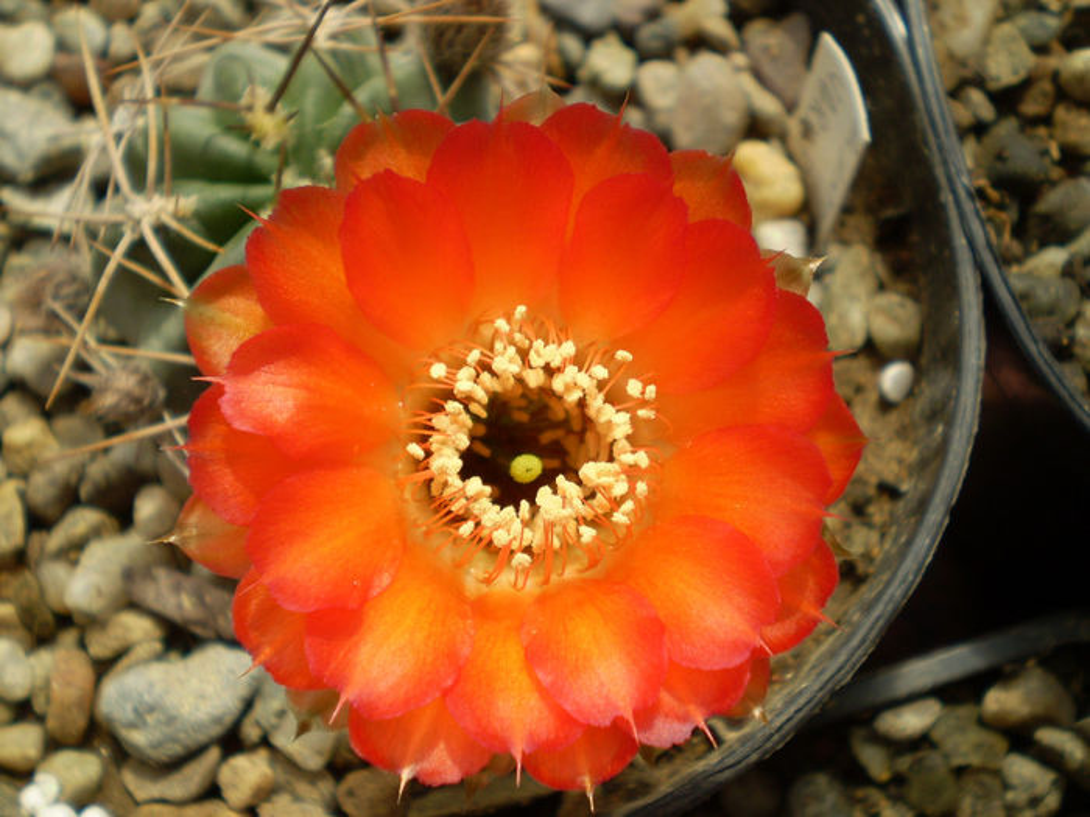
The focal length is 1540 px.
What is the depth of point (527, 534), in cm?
15.6
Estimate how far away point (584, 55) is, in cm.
20.3
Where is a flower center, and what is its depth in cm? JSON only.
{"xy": [534, 450], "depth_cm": 17.0}
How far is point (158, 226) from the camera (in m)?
0.159
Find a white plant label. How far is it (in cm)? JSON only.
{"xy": [829, 133], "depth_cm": 18.3}
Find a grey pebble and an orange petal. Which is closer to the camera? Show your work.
Grey pebble: at (176, 702), depth ~ 17.1 cm
Orange petal: at (506, 207), depth ~ 14.2 cm
Depths: 14.2 < 17.1
Answer: orange petal
